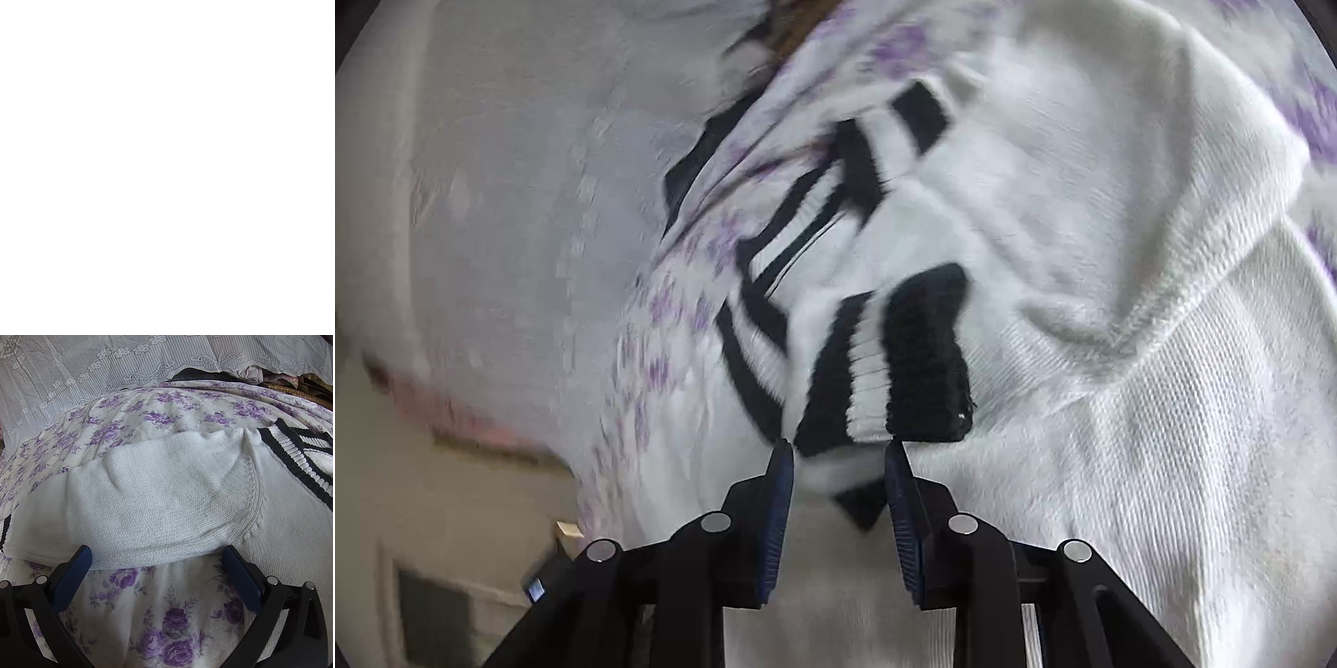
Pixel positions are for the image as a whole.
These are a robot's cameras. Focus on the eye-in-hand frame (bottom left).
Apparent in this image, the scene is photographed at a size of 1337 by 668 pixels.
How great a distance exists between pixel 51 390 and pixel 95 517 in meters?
0.638

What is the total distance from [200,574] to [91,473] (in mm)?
144

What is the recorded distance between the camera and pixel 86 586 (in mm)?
92

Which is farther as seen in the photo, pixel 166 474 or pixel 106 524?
pixel 166 474

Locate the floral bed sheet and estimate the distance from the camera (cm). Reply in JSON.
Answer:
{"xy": [153, 406], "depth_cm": 24.9}

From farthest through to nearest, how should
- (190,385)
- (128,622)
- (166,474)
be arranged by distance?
(190,385) → (166,474) → (128,622)

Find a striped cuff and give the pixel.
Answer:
(1, 534)

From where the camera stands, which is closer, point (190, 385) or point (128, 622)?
point (128, 622)

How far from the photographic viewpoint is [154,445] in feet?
0.561

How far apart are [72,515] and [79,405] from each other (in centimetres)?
53.5

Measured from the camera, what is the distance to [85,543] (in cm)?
10.8

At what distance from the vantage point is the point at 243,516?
0.105 m

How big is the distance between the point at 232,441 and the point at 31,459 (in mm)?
457

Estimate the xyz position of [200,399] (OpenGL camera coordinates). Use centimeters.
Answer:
(7.1, 20.5, -26.4)

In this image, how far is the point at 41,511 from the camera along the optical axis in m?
0.134

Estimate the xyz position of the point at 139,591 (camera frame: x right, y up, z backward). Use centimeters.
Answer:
(-1.6, -5.7, -8.7)

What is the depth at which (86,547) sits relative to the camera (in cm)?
9.5

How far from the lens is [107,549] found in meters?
0.104

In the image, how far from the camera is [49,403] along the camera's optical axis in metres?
0.404

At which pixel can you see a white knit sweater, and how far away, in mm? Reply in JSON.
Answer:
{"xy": [158, 499], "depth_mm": 128}

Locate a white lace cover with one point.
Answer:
[107,366]
